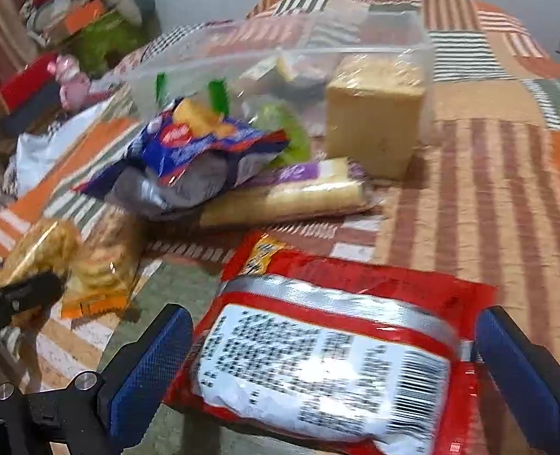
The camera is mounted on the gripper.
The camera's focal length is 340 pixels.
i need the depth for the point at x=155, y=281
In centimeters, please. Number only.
17.4

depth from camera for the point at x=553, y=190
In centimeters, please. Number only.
17.1

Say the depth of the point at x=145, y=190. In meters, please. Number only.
0.160

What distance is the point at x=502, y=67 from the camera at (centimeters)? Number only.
35.3

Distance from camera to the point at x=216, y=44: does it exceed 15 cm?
Yes.

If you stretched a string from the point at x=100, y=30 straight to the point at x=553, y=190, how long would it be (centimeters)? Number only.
177.8

